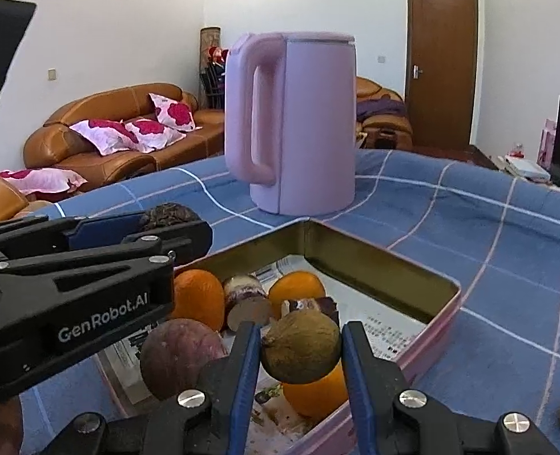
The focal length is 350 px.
<question>Identify whichever of pixel (552, 59) and pixel (554, 249) lies farther from the camera.</question>
<answer>pixel (552, 59)</answer>
<question>Identify whichever of pixel (15, 164) and pixel (358, 325) lies farther from the camera.</question>
<answer>pixel (15, 164)</answer>
<question>Identify whichever of pixel (21, 253) and pixel (495, 57) lies farther from the camera.</question>
<answer>pixel (495, 57)</answer>
<question>Along the viewing direction, how far away is pixel (118, 309) in metres?</question>
<answer>0.087m</answer>
<question>Length of the straight line joining pixel (21, 253) and pixel (15, 164) in metres?</question>
<answer>2.636m</answer>
<question>distance pixel (358, 325) and pixel (554, 249)
Report lengths in metres.</question>
<answer>0.312m</answer>
<question>dist pixel (118, 309) to pixel (495, 57) in metres?</question>
<answer>4.154m</answer>
